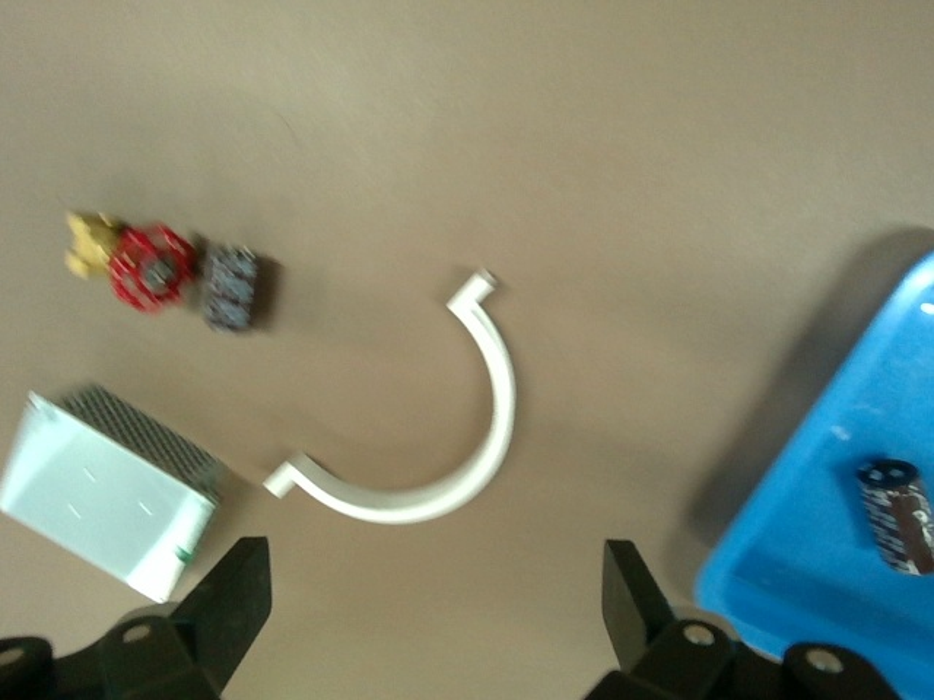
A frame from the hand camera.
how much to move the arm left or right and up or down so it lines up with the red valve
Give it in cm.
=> Left 17.1 cm, up 10.2 cm
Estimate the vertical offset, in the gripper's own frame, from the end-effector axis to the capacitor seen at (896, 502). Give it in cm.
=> Down 3.3 cm
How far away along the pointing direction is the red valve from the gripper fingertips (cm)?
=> About 16.5 cm
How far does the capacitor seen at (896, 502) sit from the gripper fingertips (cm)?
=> About 29.0 cm
